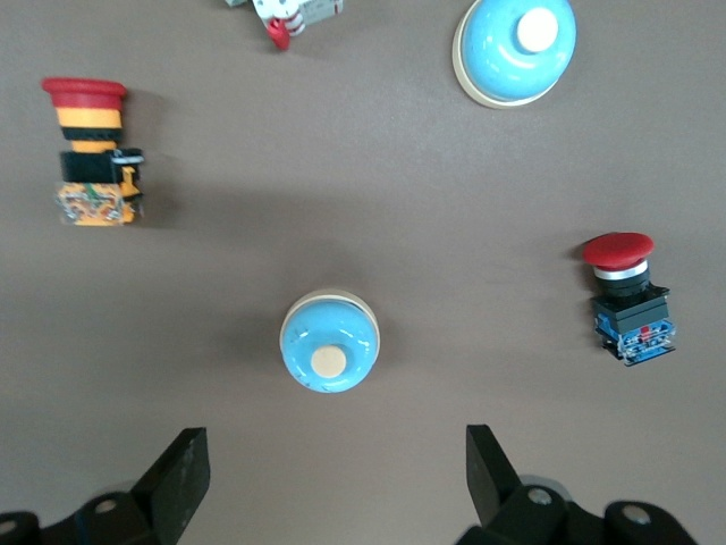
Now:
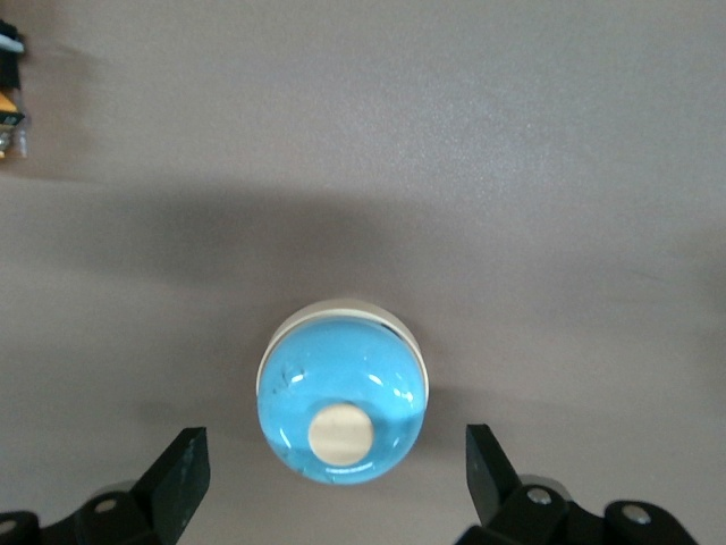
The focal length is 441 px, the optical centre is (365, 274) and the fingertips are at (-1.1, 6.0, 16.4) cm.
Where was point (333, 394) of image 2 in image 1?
[324, 342]
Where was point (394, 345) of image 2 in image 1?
[358, 315]
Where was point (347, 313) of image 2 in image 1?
[332, 298]
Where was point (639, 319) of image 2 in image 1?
[503, 293]
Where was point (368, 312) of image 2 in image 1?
[343, 296]
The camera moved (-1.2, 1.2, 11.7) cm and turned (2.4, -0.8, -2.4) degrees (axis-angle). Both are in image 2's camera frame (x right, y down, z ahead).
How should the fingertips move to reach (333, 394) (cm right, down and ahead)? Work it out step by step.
Match in image 1: (324, 342)
Lens distortion: small
Corrected for the turn = (324, 342) rotated by (-2.4, 0.8, 2.4) degrees = (327, 359)
Disparity in y = 359 - 394 = -35 px
Pixels from centre = 359 - 274 = 85 px
Depth = (focal length × move down - pixels from centre × move ahead) / disparity = (441 × 1.2 - 85 × 11.7) / (-35) = (529.2 - 994.5) / (-35) = -465.3 / (-35) = 13.3 cm
Right of the camera = (x - centre x) × depth / focal length = (333 - 365) × 13.3 / 441 = -1.0 cm
Down from the camera = (y - centre y) × depth / focal length = (394 - 274) × 13.3 / 441 = 3.6 cm
From the fingertips = (right, down, depth) - fingertips = (-1.0, 3.6, 13.3) - (-1.1, 6.0, 16.4) = (0.1, -2.4, -3.1) cm
Between the fingers? no
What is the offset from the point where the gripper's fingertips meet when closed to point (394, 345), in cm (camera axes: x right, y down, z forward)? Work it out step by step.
Match in image 1: (358, 315)
Lens distortion: small
Corrected for the turn = (358, 315) rotated by (-2.4, 0.8, 2.4) degrees = (362, 334)
Disparity in x = 362 - 394 = -32 px
Pixels from centre = 362 - 365 = -3 px
Depth = (focal length × move right - pixels from centre × move ahead) / disparity = (441 × (-1.2) - (-3) × 11.7) / (-32) = (-529.2 - (-35.1)) / (-32) = -494.1 / (-32) = 15.4 cm
Right of the camera = (x - centre x) × depth / focal length = (394 - 365) × 15.4 / 441 = 1.0 cm
Down from the camera = (y - centre y) × depth / focal length = (345 - 274) × 15.4 / 441 = 2.5 cm
From the fingertips = (right, down, depth) - fingertips = (1.0, 2.5, 15.4) - (-1.1, 6.0, 16.4) = (2.1, -3.5, -1.0) cm
Between the fingers? no
